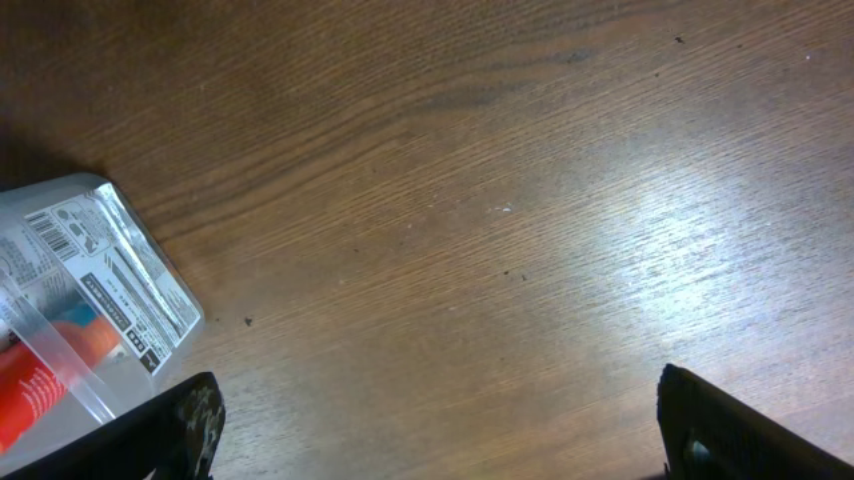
Prompt: With the gripper camera fixed, should the small bottle at pixel column 31, row 387 be shifted right or left to centre it horizontally?
Response: Right

Prompt: If the small bottle at pixel column 31, row 387 were slid to the container at pixel column 82, row 255, which way would it move in the image, down or up?
Response: Up

Prompt: Which way should someone move the container at pixel column 82, row 255 so it appears centred left-to-right in the photo, with the camera unchanged?
Response: Right

Prompt: would the gripper's fingertips end up beyond the container at pixel column 82, row 255 after going 6.4 centimeters forward? Write 1 for yes and 0 for no.
Response: 0

